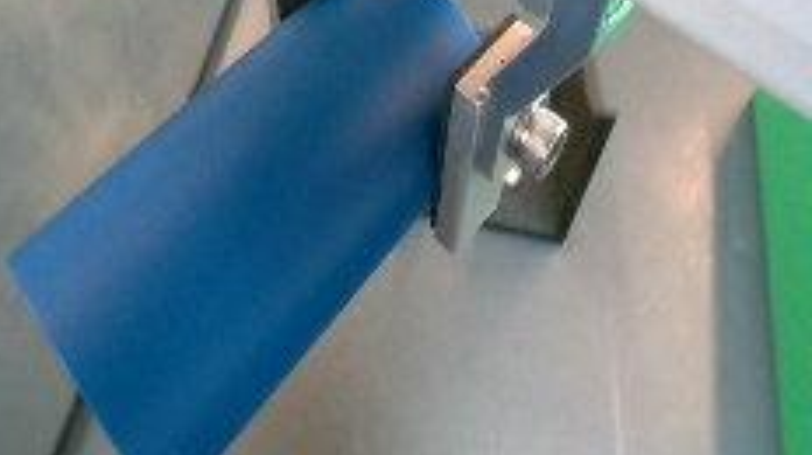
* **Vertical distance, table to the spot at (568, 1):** 19.2 centimeters
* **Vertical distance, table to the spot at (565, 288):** 0.0 centimeters
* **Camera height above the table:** 24.5 centimeters
